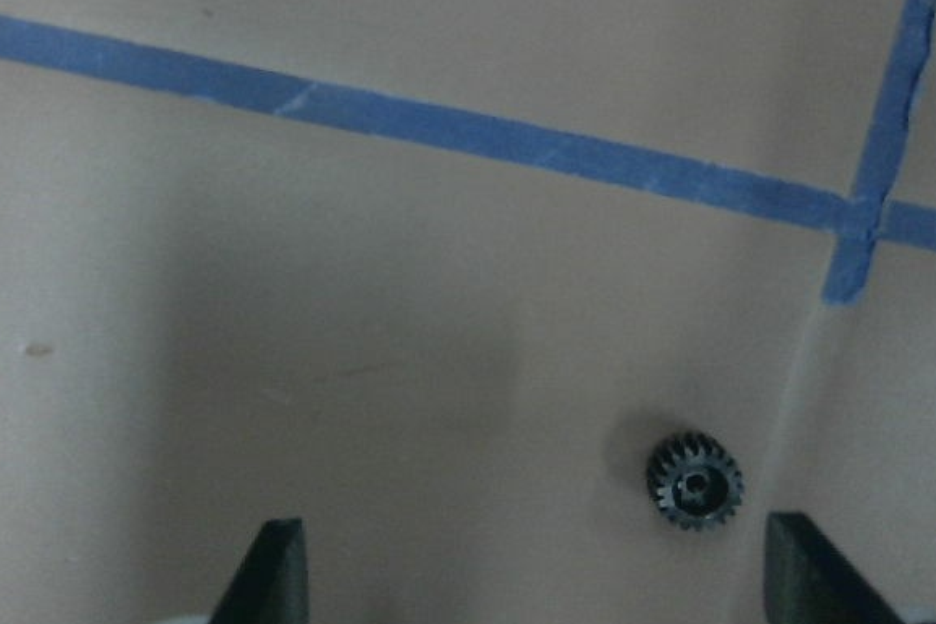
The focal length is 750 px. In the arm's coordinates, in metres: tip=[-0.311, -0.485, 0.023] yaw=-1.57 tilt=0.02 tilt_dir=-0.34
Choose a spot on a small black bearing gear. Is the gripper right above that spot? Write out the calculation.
Small black bearing gear: at (696, 485)
Spot straight below the gripper: (520, 476)
Offset right in the picture ≈ 0.044 m
Offset up in the picture ≈ -0.001 m
Picture right, in the arm's axes = (cos(yaw), sin(yaw)) = (cos(-1.57), sin(-1.57)) = (0.001, -1.000)
Picture up, in the arm's axes = (-sin(yaw), cos(yaw)) = (1.000, 0.001)
Move = offset right × picture right + offset up × picture up = 0.044 × (0.001, -1.000) + (-0.001) × (1.000, 0.001) = (-0.001, -0.044) m
Goal = tip + move = (-0.311, -0.485) + (-0.001, -0.044) = (-0.312, -0.529) m
Distance to move = √((-0.001)² + (-0.044)²) = 0.044 m
Lined up (within 0.02 m)? 0.044 ≥ 0.02, so no
